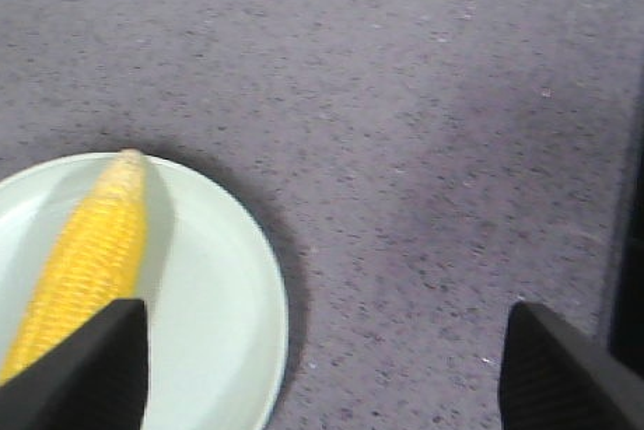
With respect to the fingers, the white plate at (213, 294) is located on the left.
Along the gripper's pointing direction, the white plate at (213, 294) lies ahead of the fingertips by 0.223 meters.
Only counting the approach direction, the cob at (93, 266) is forward of the fingertip plane by 0.199 meters.
